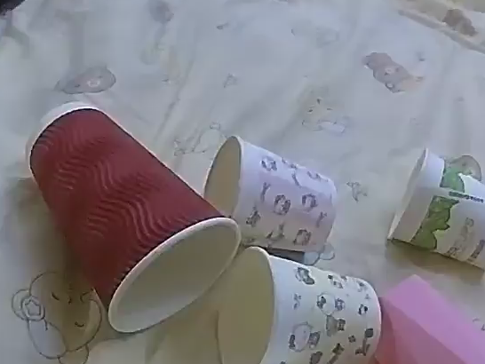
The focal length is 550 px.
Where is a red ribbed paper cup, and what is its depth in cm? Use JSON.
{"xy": [147, 241], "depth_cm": 26.7}
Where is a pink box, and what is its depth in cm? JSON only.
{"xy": [433, 350], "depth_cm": 25.4}
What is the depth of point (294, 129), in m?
0.466
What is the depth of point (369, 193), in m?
0.409
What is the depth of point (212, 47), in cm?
55.2
